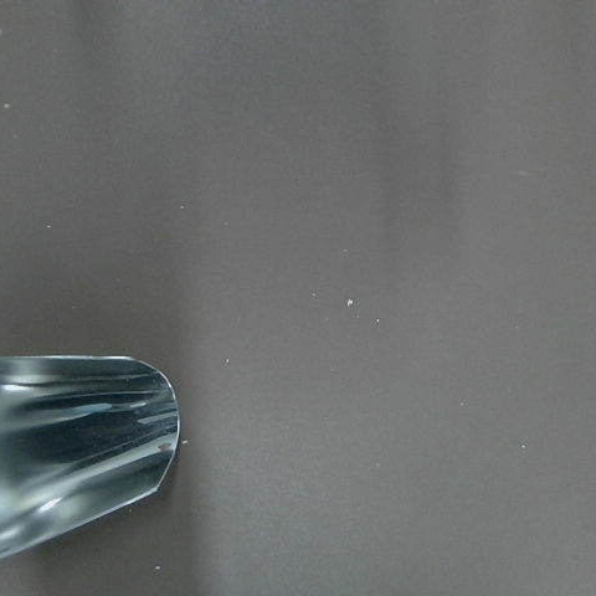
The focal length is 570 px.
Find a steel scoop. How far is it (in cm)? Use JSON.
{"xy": [1, 453], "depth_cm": 28.8}
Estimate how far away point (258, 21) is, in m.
0.289
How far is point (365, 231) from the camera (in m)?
0.298
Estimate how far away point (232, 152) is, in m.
0.295
